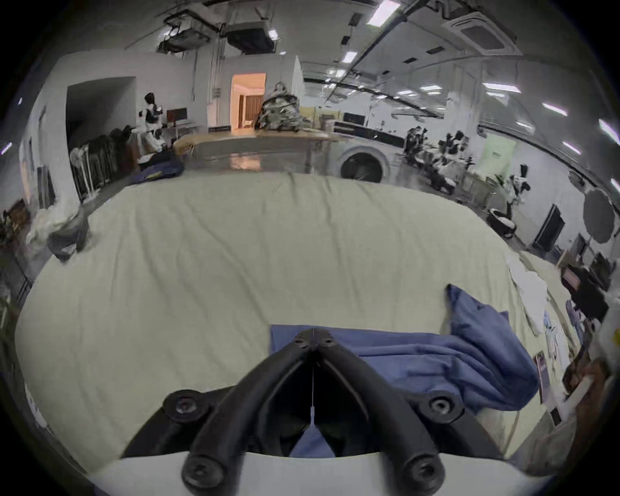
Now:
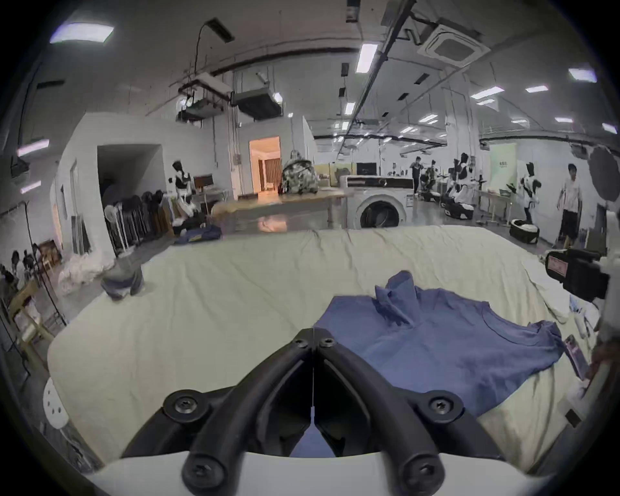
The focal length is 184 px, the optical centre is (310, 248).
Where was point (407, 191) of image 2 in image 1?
[396, 149]
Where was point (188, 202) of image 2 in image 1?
[157, 137]
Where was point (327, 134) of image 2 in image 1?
[318, 78]
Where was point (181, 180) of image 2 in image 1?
[152, 114]
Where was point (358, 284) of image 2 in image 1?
[335, 245]
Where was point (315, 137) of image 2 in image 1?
[305, 79]
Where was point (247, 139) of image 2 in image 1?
[231, 73]
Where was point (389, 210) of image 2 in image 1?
[373, 165]
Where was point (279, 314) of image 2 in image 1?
[235, 277]
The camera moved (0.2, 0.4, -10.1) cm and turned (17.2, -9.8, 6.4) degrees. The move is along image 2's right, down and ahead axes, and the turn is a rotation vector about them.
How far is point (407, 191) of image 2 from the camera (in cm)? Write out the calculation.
Same point in image 1: (396, 149)
Lens distortion: too large to triangulate
Depth ≈ 135.0 cm
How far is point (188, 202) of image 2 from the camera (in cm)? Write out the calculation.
Same point in image 1: (157, 137)
Lens distortion: too large to triangulate
Depth ≈ 312.4 cm
